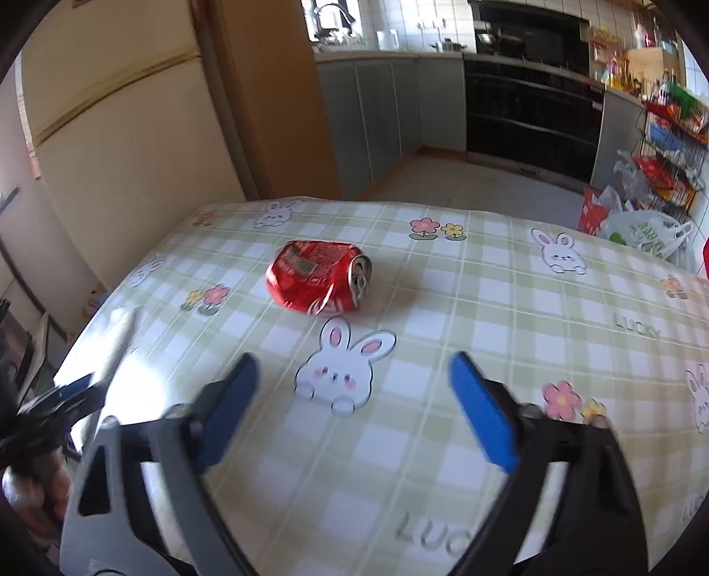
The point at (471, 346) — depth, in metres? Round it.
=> 0.23 m
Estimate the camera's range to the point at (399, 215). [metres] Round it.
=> 0.40 m
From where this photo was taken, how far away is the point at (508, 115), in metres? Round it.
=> 1.28 m
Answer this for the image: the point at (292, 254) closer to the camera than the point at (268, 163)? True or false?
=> True
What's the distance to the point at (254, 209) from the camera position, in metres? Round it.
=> 0.50 m
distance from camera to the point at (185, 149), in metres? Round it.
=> 0.51 m
